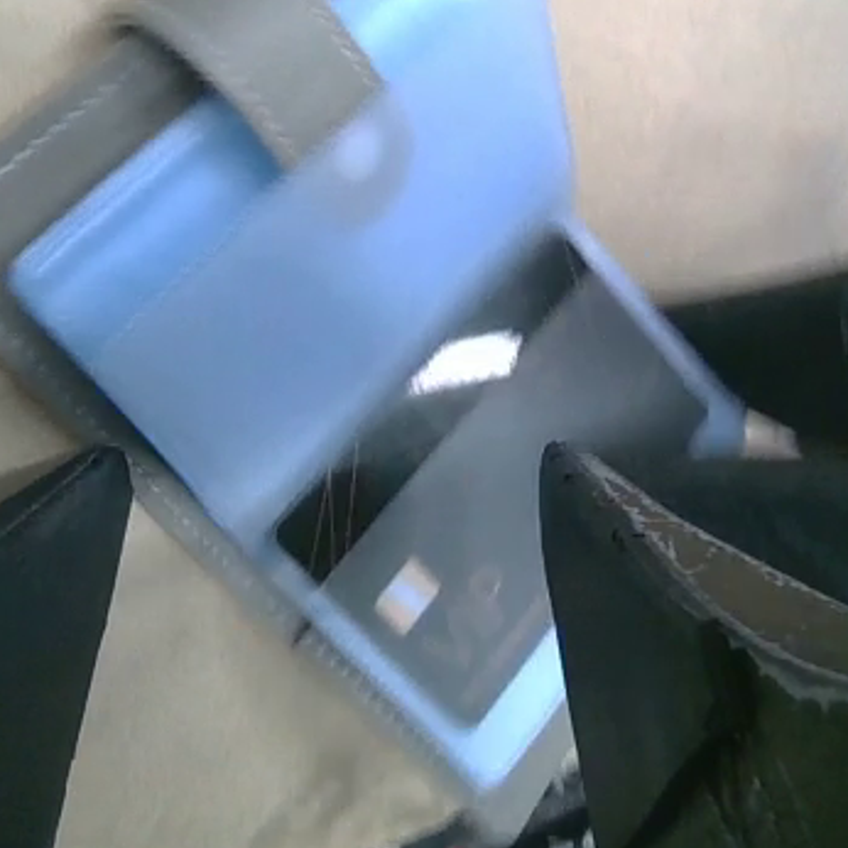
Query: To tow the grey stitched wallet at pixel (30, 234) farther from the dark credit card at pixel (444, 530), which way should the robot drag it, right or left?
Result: Left
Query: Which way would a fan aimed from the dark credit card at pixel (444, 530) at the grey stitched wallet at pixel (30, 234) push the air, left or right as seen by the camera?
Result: Left
